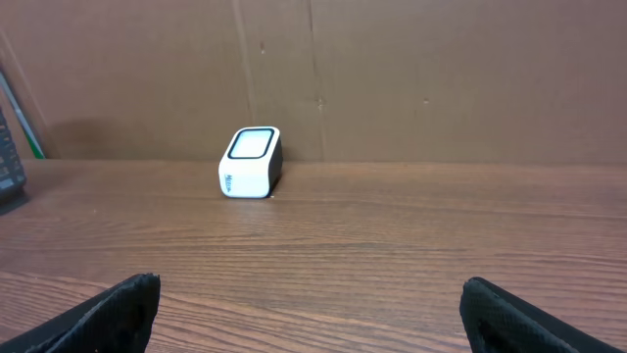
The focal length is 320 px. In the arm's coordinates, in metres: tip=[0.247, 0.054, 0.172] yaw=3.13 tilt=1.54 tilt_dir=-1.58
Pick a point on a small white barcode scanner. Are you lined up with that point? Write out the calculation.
Small white barcode scanner: at (251, 163)
Where the gripper would land, going straight down: below the image
Offset right in the image: about -0.112 m
Offset up in the image: about 0.406 m
Image right, in the arm's axes = (cos(yaw), sin(yaw)) = (cos(3.13), sin(3.13)) = (-1.000, 0.012)
Image up, in the arm's axes = (-sin(yaw), cos(yaw)) = (-0.012, -1.000)
Move = offset right * image right + offset up * image up = -0.112 * (-1.000, 0.012) + 0.406 * (-0.012, -1.000) = (0.107, -0.407) m
Goal = tip + move = (0.247, 0.054) + (0.107, -0.407) = (0.354, -0.353) m
Length of the move = sqrt(0.107^2 + (-0.407)^2) = 0.421 m
Lined up (within 0.02 m)? 0.421 >= 0.02, so no
